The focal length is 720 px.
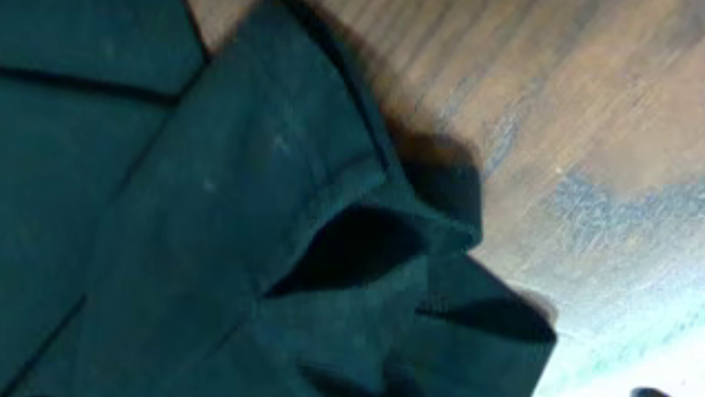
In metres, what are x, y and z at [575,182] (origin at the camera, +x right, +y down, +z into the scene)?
(0.060, -0.004, 0.194)

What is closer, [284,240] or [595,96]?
[595,96]

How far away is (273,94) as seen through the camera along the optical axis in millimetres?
209

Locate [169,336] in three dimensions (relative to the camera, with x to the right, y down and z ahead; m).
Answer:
(-0.060, 0.045, 0.235)

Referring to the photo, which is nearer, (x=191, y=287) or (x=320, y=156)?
(x=320, y=156)

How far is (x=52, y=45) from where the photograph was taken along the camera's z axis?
0.23m

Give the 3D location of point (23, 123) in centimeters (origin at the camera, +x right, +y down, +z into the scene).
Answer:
(-11.0, -2.5, 23.8)

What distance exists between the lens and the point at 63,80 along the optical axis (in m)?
0.23

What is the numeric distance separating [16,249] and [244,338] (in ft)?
0.29

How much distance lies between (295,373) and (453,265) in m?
0.06

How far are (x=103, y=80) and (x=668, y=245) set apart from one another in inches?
6.83

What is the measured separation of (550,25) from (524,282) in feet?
0.23

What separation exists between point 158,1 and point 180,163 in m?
0.05

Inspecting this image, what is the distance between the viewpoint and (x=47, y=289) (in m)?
0.24

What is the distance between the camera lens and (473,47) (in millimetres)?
195

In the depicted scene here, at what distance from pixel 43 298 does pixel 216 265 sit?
0.227 feet

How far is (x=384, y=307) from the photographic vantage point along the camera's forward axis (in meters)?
0.20

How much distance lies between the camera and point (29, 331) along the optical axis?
250mm

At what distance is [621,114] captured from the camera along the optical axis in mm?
188

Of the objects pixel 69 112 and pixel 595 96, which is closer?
pixel 595 96

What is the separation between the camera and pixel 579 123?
19.1 centimetres
